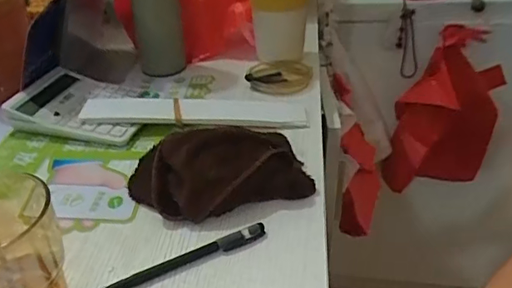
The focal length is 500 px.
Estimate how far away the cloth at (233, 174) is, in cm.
47.5
